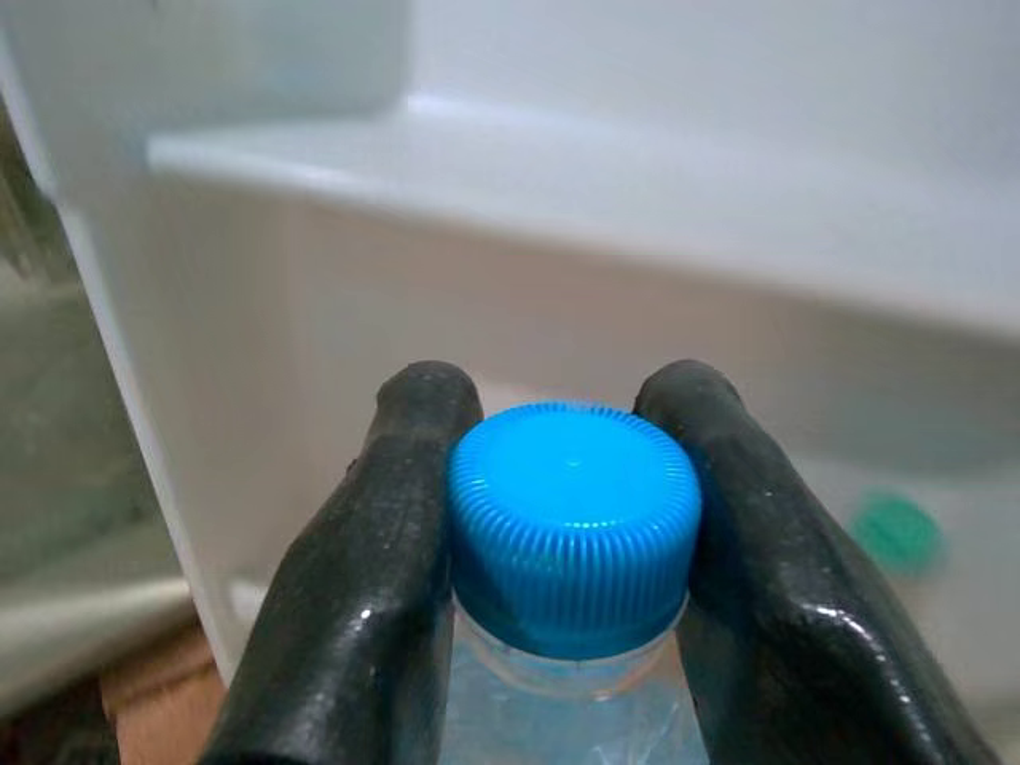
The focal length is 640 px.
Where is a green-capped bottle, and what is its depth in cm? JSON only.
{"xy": [898, 534], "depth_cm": 22.4}
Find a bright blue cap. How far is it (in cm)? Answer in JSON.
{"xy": [574, 525], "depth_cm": 6.4}
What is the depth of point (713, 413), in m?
0.081
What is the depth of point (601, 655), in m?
0.069
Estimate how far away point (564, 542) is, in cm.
6.3
